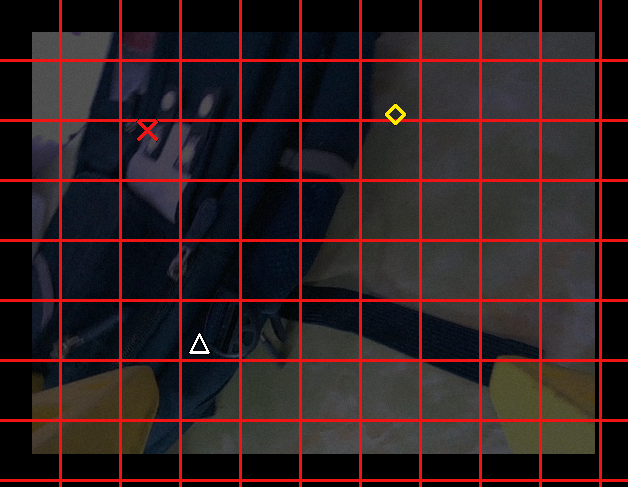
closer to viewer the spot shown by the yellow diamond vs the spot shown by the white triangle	The spot shown by the white triangle.
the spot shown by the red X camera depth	267 millimeters.
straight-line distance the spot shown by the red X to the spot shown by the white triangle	179 millimeters.
